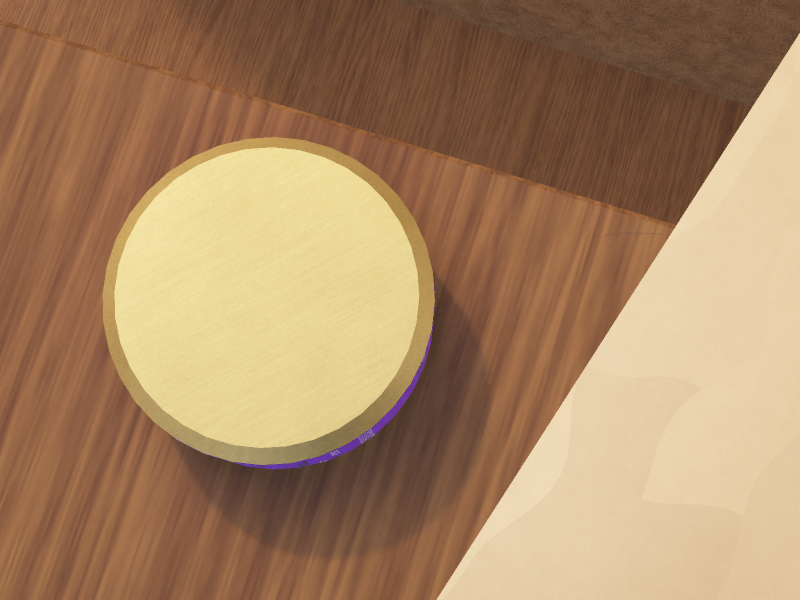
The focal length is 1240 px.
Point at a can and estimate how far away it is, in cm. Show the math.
Location: (270, 303)
Endpoints: (103, 303), (434, 303)
Size in the image = 434 - 103 = 331 px
Real size ≈ 8.4 cm
Depth = focal length * real size / size in the image = 1240 * 8.4 / 331 = 31.5 cm
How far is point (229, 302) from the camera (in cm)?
31.3
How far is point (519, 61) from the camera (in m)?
1.154
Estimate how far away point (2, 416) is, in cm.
34.3
